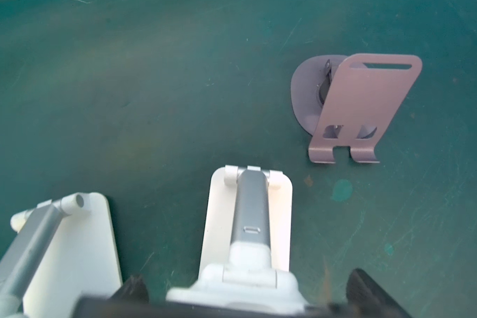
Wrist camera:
Prompt: teleop check: sideways distance from claw to the white phone stand at pixel <250, 211>? Use a full sentence.
Response: Measured left/right from the fingertips, the white phone stand at pixel <250, 211> sits 0.2 in right.

Prompt: Is the empty grey stand at pixel <363, 101> sitting left or right of the fingertips? Use a full sentence.
Response: The side of the gripper that the empty grey stand at pixel <363, 101> is on is the right.

Prompt: If the hand keeps moving straight where it points, how far until the fingertips are level with the white phone stand at pixel <250, 211>? Use a full sentence.
Response: The approach depth from the fingertips to the white phone stand at pixel <250, 211> is about 1.9 in.

